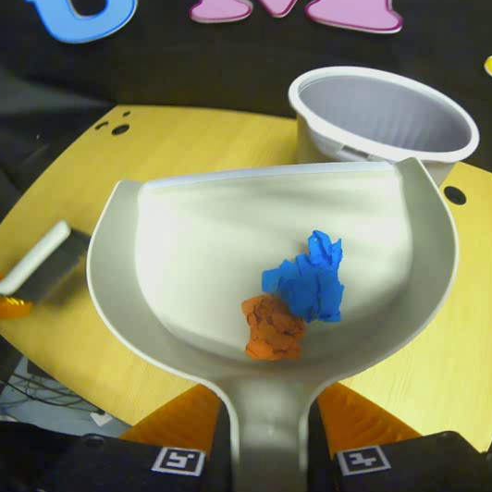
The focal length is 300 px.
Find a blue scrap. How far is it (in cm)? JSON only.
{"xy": [305, 282], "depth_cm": 16.0}
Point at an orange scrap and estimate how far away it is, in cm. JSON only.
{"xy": [276, 328], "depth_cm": 14.8}
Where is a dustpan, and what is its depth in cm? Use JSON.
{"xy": [194, 231], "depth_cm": 18.4}
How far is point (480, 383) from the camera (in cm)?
33.9
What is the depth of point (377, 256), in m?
0.163
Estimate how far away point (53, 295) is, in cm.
42.4
